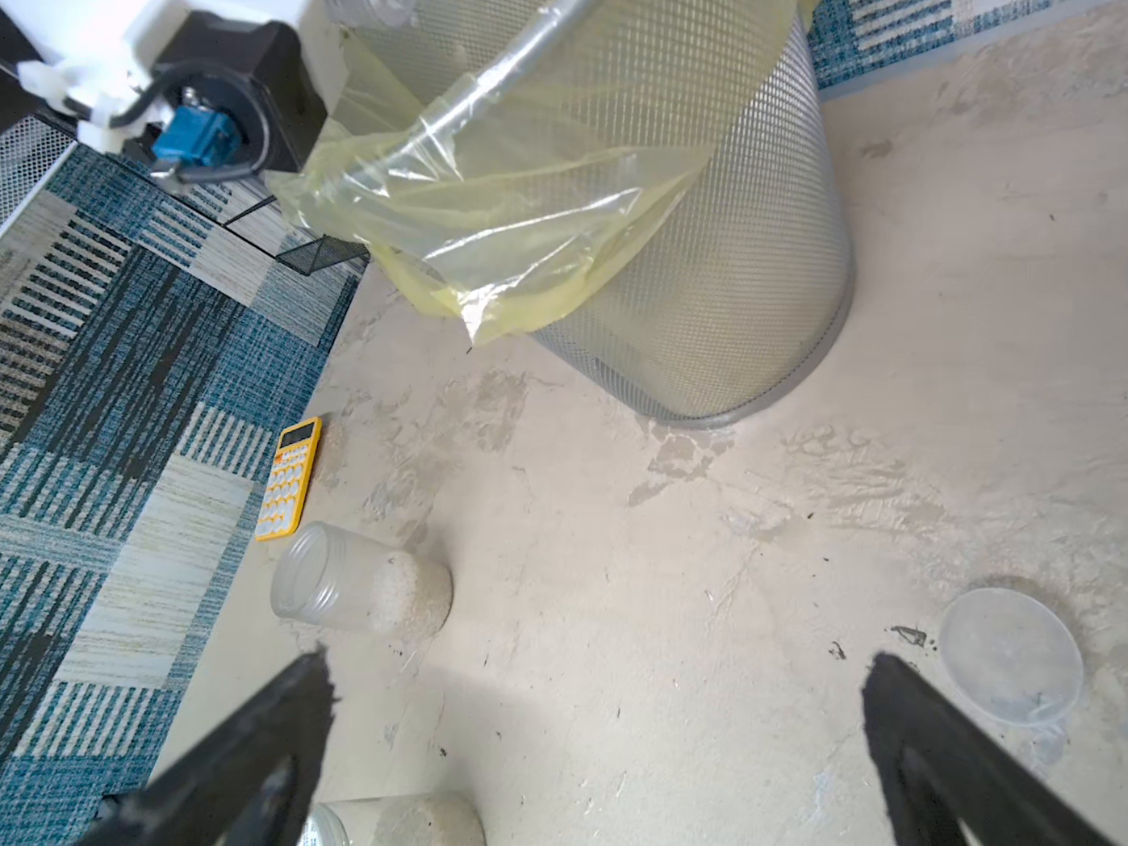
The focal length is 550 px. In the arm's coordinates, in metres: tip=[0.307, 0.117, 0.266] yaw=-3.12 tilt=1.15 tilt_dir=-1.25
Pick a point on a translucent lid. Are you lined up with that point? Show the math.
Translucent lid: at (1008, 647)
Spot straight below the gripper: (880, 751)
Offset right in the picture: about 0.067 m
Offset up in the picture: about 0.039 m
Picture right, in the arm's axes = (cos(yaw), sin(yaw)) = (cos(-3.12), sin(-3.12)) = (-1.000, -0.022)
Picture up, in the arm's axes = (-sin(yaw), cos(yaw)) = (0.022, -1.000)
Move = offset right * picture right + offset up * picture up = 0.067 * (-1.000, -0.022) + 0.039 * (0.022, -1.000) = (-0.066, -0.040) m
New position = tip + move = (0.307, 0.117) + (-0.066, -0.040) = (0.241, 0.077) m
Distance to move = sqrt((-0.066)^2 + (-0.040)^2) = 0.077 m
Lined up (within 0.02 m)? 0.077 >= 0.02, so no
